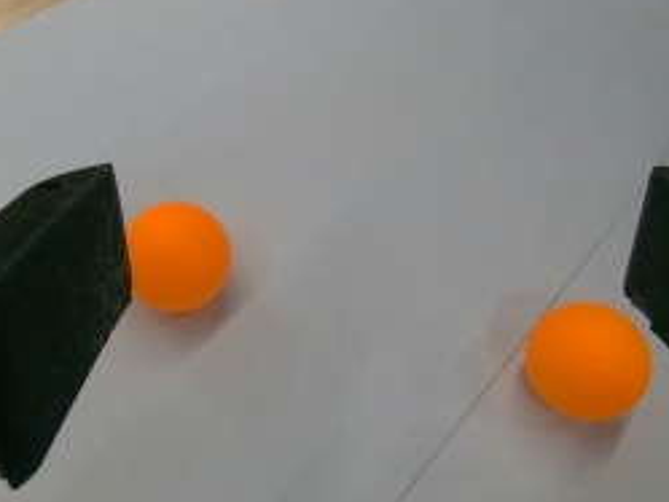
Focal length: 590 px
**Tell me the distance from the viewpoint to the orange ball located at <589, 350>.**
18.4 cm

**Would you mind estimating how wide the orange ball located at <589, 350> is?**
3.8 cm

